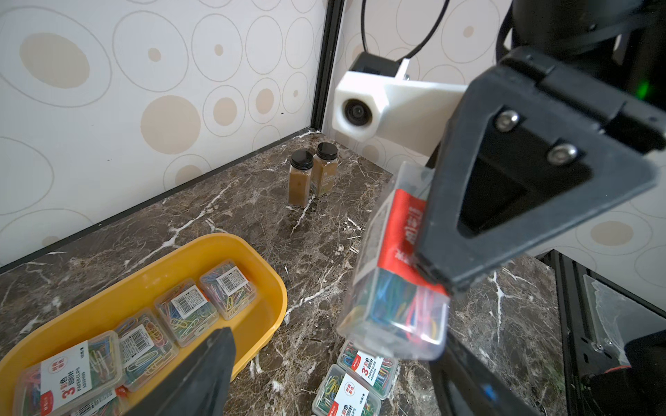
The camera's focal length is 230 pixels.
**Question:** Which direction and how far sideways to align the fingertips with the storage box at pixel 161,274? Measure in centimetres. Round it. Spell it out.
**Answer:** twenty-one centimetres to the left

**Question:** How much more must the gripper move forward for its fingers to be level with the storage box at pixel 161,274? Measure in centimetres. Round it. Spell it out.
**Answer:** seventeen centimetres

